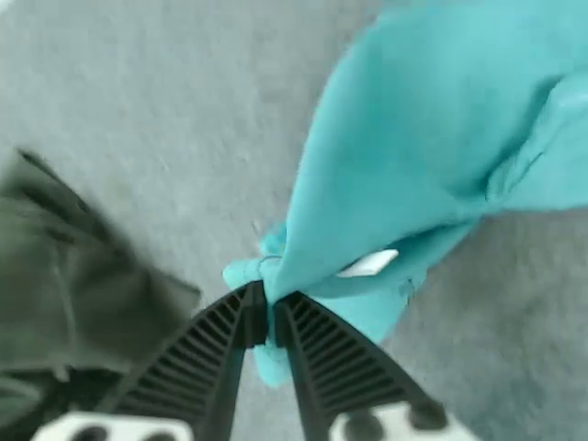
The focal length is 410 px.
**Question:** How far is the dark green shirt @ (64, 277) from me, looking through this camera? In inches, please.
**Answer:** Maybe 10.1 inches.

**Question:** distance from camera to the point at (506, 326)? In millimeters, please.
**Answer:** About 255 millimeters.

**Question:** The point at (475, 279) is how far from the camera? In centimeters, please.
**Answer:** Roughly 26.0 centimeters from the viewpoint.

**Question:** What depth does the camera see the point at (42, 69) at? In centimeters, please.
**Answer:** About 34.3 centimeters.

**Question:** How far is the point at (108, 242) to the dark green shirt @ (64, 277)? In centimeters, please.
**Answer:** About 6.3 centimeters, straight-line.

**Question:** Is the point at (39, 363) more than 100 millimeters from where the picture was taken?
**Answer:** Yes

